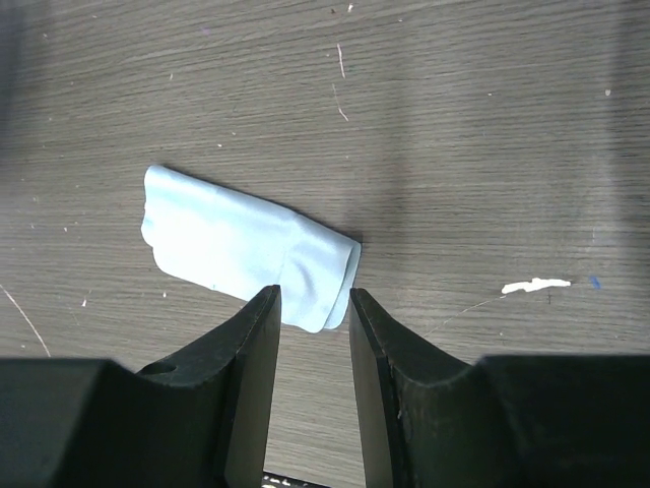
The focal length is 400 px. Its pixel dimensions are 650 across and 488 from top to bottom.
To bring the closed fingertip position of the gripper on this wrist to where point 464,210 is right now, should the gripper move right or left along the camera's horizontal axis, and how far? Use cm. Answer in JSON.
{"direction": "right", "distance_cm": 7.6}

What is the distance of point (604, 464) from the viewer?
0.098 ft

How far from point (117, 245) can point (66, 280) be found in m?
0.064

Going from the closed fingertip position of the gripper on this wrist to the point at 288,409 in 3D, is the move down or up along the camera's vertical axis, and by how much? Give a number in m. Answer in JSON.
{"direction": "down", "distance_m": 0.089}

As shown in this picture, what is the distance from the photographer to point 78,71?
0.260 meters

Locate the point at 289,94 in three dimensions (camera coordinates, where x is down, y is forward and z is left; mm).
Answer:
(-84, 217, 16)

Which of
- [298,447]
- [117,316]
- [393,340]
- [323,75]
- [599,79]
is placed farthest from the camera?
[117,316]

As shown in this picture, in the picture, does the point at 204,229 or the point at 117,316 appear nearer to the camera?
the point at 204,229

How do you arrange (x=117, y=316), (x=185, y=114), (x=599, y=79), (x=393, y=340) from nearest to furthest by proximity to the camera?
(x=393, y=340) < (x=599, y=79) < (x=185, y=114) < (x=117, y=316)

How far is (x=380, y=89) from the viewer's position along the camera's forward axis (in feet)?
0.662

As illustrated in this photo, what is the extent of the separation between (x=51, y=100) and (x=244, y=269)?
18.2cm

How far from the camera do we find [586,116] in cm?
17.6

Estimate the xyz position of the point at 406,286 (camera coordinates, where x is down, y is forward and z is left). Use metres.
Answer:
(0.021, 0.219, -0.048)

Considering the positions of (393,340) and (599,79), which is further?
(599,79)

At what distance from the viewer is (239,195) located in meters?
0.238

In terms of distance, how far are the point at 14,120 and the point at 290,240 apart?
231 mm

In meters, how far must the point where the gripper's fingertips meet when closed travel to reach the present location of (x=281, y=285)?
0.095

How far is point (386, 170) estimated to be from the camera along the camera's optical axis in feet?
0.688

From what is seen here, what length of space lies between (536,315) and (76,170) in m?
0.305

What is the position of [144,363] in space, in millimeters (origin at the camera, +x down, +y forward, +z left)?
(86, 298, 131)

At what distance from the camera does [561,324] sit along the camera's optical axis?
19.8cm

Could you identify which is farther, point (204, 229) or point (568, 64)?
point (204, 229)

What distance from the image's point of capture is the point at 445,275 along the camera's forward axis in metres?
0.211

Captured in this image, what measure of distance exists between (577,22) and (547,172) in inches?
2.50

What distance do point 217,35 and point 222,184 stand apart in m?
0.084

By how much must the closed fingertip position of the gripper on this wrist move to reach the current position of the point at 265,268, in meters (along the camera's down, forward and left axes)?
(-0.005, 0.094, 0.031)

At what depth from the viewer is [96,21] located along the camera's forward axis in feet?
0.810
